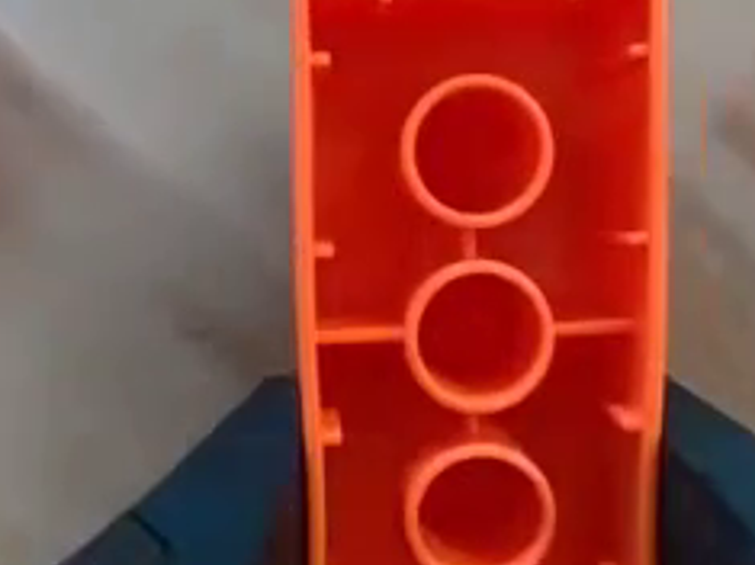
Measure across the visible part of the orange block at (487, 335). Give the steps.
True span ≈ 3.2 cm
Endpoints: (297, 335), (666, 335)
Span in pixels = 666 - 297 = 369 px
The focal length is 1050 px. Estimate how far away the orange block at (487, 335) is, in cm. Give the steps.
Distance = focal length · true span / span in pixels = 1050 · 3.2 / 369 = 9.1 cm
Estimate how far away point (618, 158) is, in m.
0.093
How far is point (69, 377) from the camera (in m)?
0.128
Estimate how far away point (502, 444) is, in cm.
9.1
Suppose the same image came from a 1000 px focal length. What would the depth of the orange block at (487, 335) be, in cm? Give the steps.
Distance = focal length · true span / span in pixels = 1000 · 3.2 / 369 = 8.7 cm
